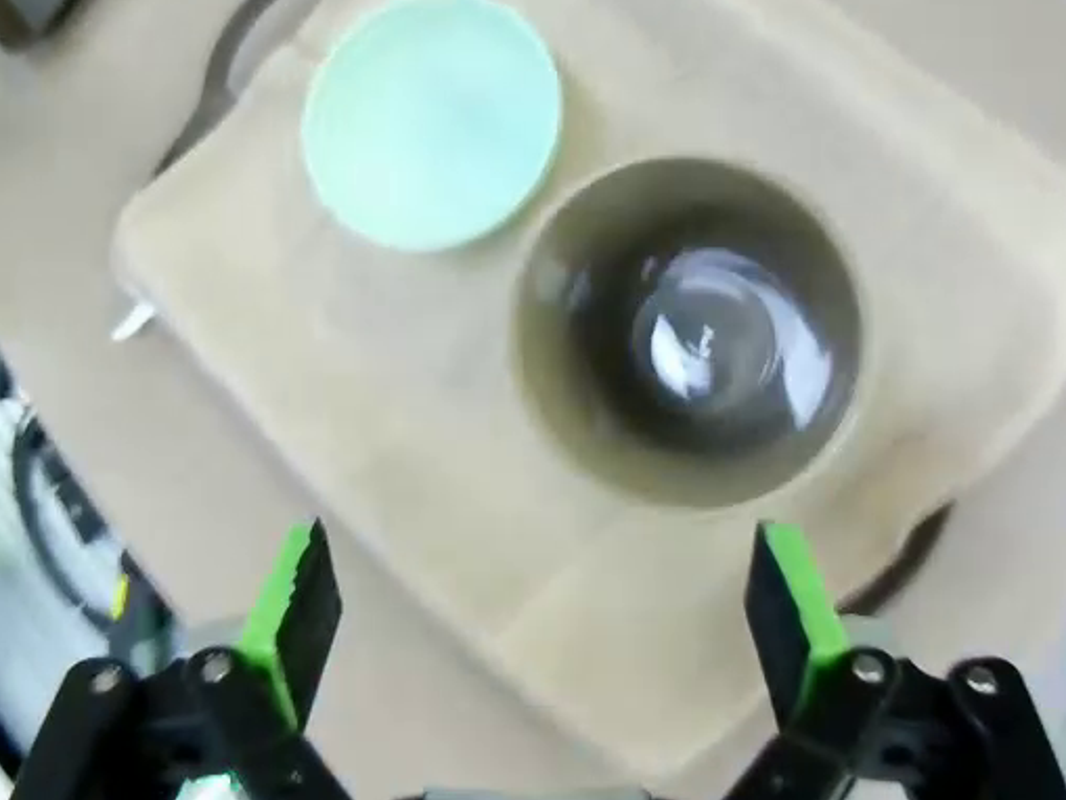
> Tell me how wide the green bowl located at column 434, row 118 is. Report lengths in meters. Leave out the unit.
0.112
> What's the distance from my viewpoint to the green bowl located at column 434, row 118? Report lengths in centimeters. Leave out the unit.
30.6
